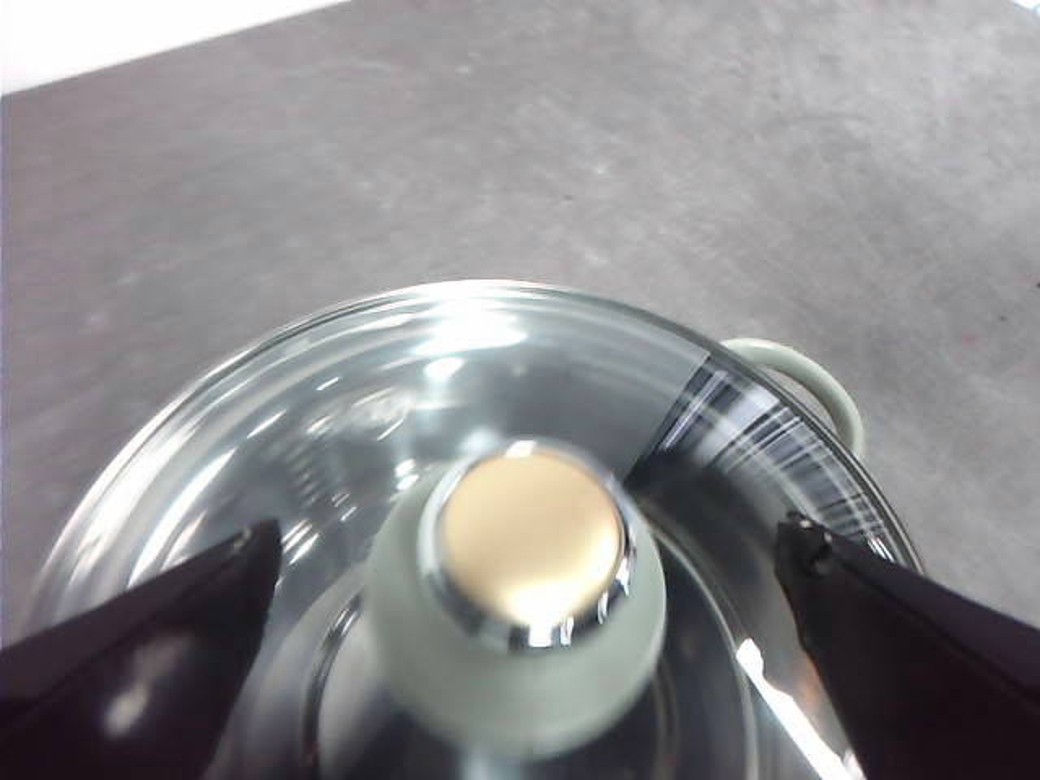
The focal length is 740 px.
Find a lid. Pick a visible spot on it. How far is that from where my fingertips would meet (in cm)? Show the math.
Where the fingertips would meet: pixel (531, 539), depth ≈ 13.3 cm
Lid: pixel (387, 405), depth ≈ 26.2 cm
Forward = object depth - fingertip depth = 26.2 - 13.3 = 12.9 cm
Right of the fingertips ≈ -5.1 cm
Down from the fingertips ≈ -2.2 cm
Distance = √(forward² + right² + down²) = √(12.9² + (-5.1)² + (-2.2)²) = 14.0 cm
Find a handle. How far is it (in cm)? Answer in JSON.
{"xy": [764, 353], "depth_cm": 28.8}
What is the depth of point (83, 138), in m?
0.49
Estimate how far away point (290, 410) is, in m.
0.24
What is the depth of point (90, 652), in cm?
8.5
